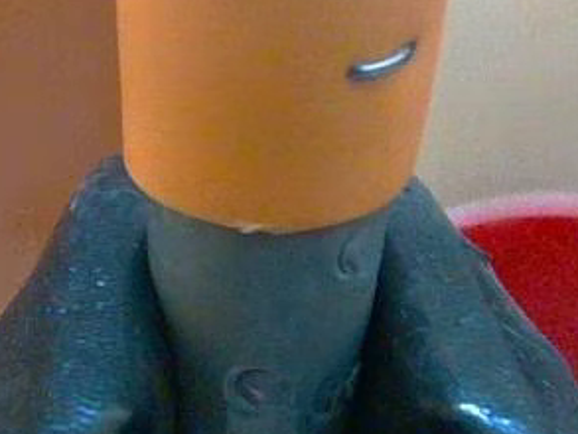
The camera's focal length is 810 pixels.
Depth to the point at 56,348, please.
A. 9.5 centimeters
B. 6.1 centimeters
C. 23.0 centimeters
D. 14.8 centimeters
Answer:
B. 6.1 centimeters
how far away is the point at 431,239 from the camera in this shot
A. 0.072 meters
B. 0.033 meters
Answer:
A. 0.072 meters
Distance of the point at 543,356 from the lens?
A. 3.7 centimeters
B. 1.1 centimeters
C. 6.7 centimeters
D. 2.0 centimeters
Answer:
C. 6.7 centimeters
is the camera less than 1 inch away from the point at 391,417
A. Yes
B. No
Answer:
B. No
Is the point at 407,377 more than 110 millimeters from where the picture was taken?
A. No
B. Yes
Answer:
A. No
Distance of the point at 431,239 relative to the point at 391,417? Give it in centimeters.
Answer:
1.5 centimeters
